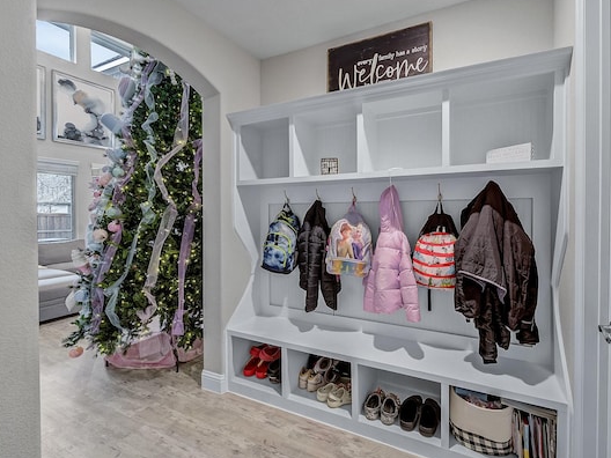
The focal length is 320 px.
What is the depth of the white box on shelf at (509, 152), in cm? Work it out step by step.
Opposite edges: (485, 156), (533, 151)
Real size ≈ 23.7 cm
Size in pixels = √((533 − 485)² + (156 − 151)²) = 48 px
Distance = focal length × real size / size in pixels = 320 × 23.7 / 48 = 158.0 cm
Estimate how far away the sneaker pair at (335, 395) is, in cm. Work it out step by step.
Opposite edges: (316, 395), (351, 395)
Real size ≈ 21.3 cm
Size in pixels = 351 − 316 = 35 px
Distance = focal length × real size / size in pixels = 320 × 21.3 / 35 = 194.7 cm
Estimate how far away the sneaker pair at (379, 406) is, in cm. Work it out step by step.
Opposite edges: (363, 402), (399, 413)
Real size ≈ 21.2 cm
Size in pixels = √((399 − 363)² + (413 − 402)²) = 38 px
Distance = focal length × real size / size in pixels = 320 × 21.2 / 38 = 178.5 cm
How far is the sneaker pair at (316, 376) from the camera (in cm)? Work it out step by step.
Opposite edges: (300, 373), (339, 373)
Real size ≈ 25.9 cm
Size in pixels = 339 − 300 = 39 px
Distance = focal length × real size / size in pixels = 320 × 25.9 / 39 = 212.5 cm
